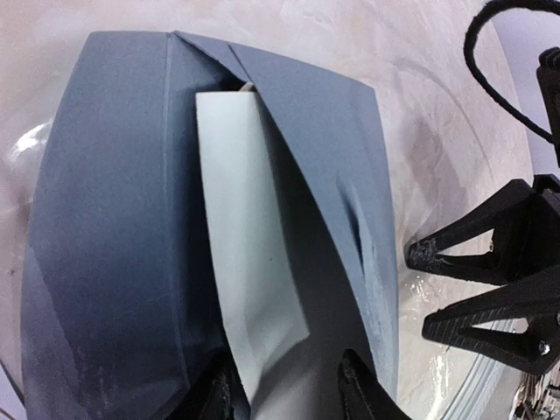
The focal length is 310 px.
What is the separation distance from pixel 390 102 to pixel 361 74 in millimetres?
24

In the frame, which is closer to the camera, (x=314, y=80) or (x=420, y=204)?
(x=314, y=80)

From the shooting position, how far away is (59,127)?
0.221 ft

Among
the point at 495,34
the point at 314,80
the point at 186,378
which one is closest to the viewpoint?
the point at 186,378

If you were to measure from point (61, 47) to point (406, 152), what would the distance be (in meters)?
0.163

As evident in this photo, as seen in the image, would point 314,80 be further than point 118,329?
Yes

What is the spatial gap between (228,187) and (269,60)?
0.048m

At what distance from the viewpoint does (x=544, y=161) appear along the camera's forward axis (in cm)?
44.5

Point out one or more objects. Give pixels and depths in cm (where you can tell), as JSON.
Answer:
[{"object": "black cable", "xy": [470, 46]}, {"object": "white letter", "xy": [241, 227], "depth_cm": 9.0}, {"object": "envelope", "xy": [115, 220], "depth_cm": 7.4}]

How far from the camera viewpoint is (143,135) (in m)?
0.078

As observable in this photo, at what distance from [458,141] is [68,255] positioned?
0.789 ft

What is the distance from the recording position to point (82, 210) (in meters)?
0.069

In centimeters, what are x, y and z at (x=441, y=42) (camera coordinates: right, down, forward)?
(13.0, -13.6, 20.1)

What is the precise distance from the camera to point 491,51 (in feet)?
0.989

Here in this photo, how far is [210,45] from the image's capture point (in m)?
0.087

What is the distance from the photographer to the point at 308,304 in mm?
105

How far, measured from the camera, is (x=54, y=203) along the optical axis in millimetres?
66

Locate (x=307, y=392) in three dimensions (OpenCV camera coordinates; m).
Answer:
(0.010, 0.069, 0.104)
